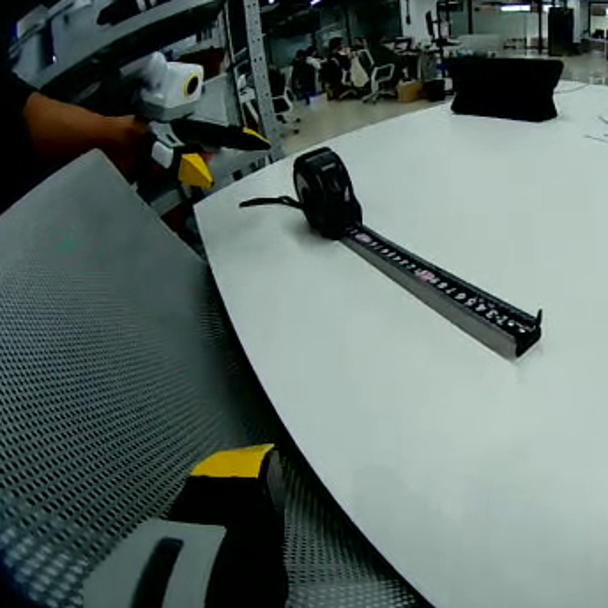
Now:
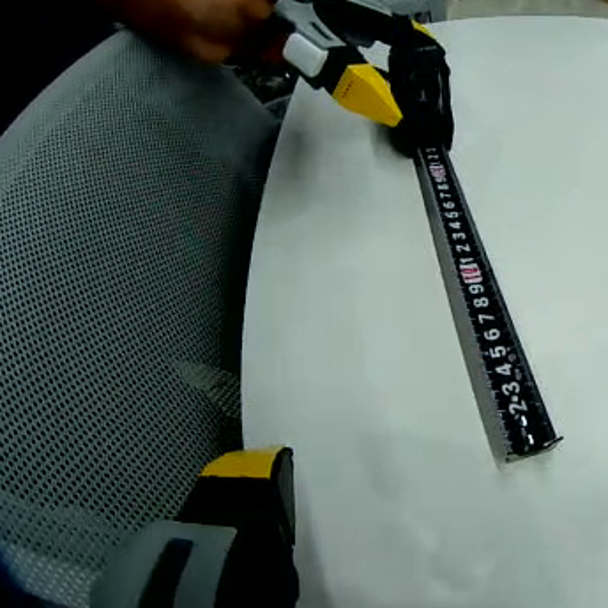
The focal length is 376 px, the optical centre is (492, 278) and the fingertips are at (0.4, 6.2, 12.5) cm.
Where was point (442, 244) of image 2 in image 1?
[394, 272]
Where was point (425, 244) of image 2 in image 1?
[378, 284]
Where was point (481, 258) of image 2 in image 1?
[429, 267]
